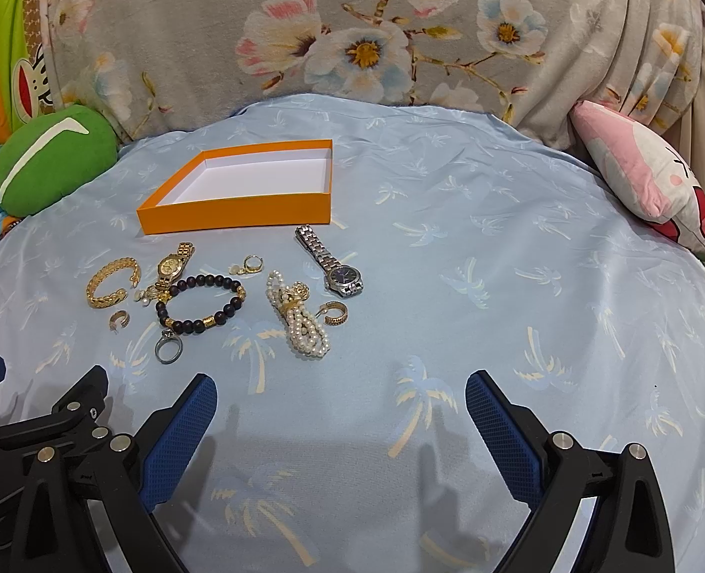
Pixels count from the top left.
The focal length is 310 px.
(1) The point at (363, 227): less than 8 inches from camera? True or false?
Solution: false
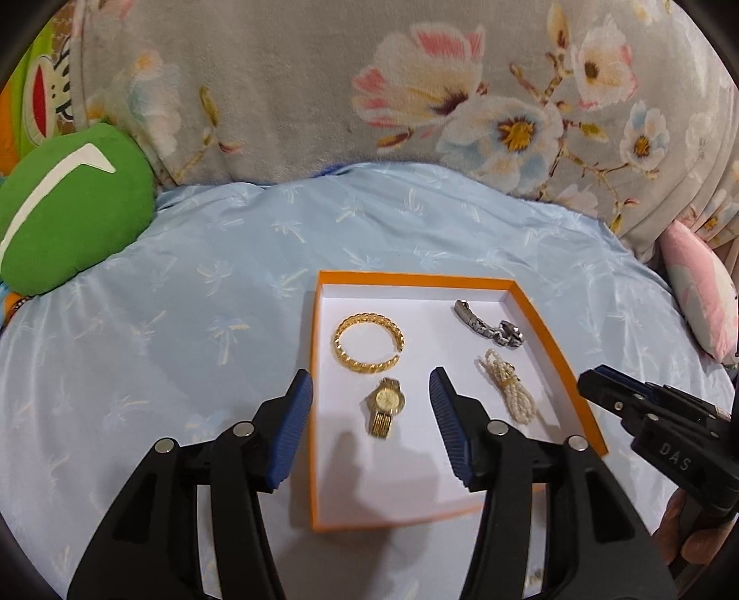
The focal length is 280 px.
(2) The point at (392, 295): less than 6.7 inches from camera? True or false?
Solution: false
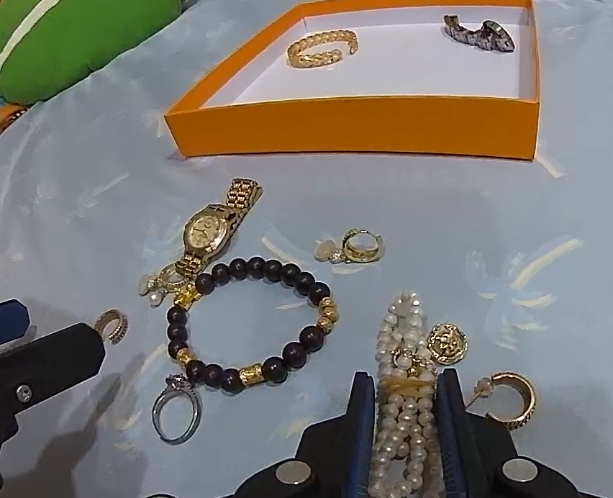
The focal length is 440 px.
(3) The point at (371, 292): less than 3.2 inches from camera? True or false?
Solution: false
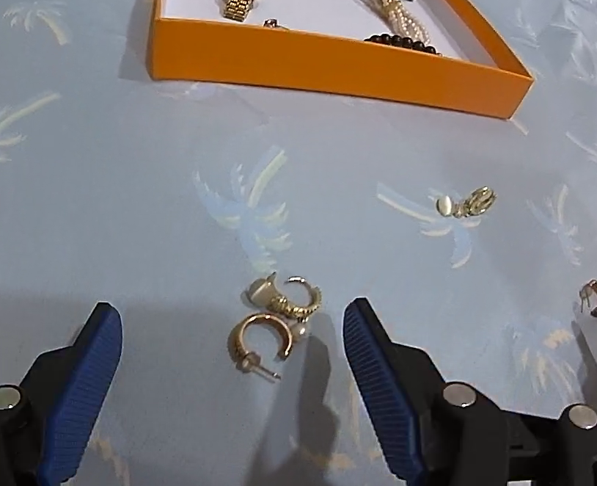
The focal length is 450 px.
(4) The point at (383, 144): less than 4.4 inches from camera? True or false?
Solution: false
